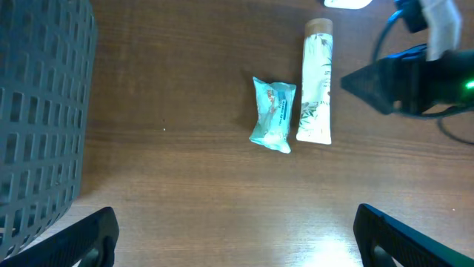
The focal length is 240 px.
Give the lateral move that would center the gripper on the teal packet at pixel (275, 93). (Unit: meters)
right 0.062 m
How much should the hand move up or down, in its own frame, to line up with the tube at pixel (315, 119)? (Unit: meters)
down 0.081 m
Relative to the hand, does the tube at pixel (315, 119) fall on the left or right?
right
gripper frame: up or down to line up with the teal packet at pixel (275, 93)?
down
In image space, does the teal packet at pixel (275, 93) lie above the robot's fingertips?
yes
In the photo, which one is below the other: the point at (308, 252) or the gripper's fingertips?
the point at (308, 252)
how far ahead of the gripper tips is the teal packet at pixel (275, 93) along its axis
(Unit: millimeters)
around 319 mm
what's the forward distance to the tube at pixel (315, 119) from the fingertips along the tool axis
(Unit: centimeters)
around 30.0 cm
